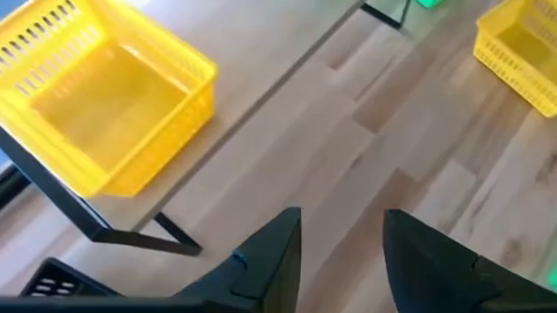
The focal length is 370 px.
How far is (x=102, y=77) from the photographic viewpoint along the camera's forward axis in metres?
0.332

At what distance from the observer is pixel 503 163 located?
415 mm

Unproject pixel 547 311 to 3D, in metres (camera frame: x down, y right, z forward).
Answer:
(0.019, 0.032, 0.041)

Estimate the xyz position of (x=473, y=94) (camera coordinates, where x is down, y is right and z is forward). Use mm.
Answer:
(-80, 250, 454)

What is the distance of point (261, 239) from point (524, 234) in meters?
0.411

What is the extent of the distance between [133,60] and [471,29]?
17.07 inches

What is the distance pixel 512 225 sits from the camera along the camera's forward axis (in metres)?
0.386

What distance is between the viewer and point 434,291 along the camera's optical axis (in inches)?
2.74

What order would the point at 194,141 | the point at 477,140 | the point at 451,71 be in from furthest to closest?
the point at 451,71 → the point at 477,140 → the point at 194,141

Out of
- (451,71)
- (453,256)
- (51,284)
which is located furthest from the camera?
(451,71)

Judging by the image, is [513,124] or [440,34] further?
[440,34]

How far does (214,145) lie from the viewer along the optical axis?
0.968 feet

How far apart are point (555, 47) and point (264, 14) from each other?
39.9 cm

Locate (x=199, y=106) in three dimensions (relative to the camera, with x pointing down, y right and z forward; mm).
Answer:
(-36, -55, 271)

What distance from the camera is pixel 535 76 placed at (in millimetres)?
408

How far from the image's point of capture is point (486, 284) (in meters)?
0.059

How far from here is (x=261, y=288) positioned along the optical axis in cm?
6.1

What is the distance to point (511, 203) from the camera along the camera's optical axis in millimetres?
396

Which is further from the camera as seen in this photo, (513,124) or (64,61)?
(513,124)

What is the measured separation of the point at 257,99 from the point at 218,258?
7.52 inches

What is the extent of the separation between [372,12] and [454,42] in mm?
121

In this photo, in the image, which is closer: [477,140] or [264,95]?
[264,95]

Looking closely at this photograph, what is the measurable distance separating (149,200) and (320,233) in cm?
19.5
